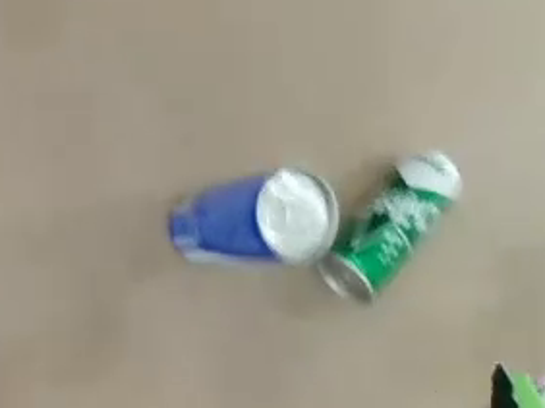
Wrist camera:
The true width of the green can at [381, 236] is 4.6 cm.
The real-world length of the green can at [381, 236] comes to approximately 14.2 cm.
